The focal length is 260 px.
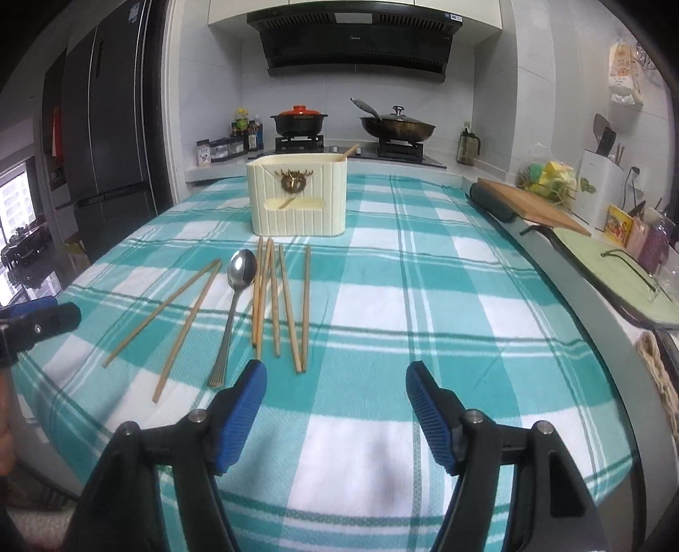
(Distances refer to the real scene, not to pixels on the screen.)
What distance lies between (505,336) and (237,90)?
152.5 centimetres

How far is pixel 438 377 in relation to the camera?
0.20m

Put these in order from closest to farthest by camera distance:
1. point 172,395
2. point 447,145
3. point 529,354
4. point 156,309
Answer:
point 172,395 → point 529,354 → point 156,309 → point 447,145

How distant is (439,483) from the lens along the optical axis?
4.99 inches

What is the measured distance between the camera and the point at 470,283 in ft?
1.04

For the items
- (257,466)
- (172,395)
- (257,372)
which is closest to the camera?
(257,372)

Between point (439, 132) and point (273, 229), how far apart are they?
118.6 centimetres

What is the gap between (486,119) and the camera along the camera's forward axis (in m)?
0.83

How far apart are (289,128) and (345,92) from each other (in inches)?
17.07

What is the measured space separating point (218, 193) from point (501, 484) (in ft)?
2.74

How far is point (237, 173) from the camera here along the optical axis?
80.6 centimetres

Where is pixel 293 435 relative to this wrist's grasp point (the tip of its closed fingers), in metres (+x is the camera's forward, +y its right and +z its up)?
(0.031, -0.030, -0.062)

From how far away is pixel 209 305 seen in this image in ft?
0.89

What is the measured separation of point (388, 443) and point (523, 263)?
15.63 inches

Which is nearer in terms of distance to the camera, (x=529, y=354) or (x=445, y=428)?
(x=445, y=428)

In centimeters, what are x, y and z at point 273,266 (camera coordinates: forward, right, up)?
(33.1, -8.0, 3.5)

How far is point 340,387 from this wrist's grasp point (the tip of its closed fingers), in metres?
0.08

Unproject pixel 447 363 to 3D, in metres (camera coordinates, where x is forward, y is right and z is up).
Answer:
(0.214, 0.101, -0.063)

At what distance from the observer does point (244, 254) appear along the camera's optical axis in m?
0.32

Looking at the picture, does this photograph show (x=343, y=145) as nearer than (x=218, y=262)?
No

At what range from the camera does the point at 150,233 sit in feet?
1.47

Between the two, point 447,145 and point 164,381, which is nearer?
point 164,381

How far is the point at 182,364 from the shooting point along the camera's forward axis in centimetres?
20.3

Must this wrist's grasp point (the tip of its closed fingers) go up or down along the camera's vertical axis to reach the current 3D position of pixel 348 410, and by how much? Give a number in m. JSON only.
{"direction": "down", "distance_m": 0.050}

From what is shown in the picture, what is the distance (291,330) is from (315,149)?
3.146 ft

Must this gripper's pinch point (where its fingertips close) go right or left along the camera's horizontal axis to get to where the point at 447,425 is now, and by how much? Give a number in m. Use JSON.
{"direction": "right", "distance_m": 0.034}

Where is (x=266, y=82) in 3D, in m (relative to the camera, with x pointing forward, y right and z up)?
(1.013, -0.365, 1.124)
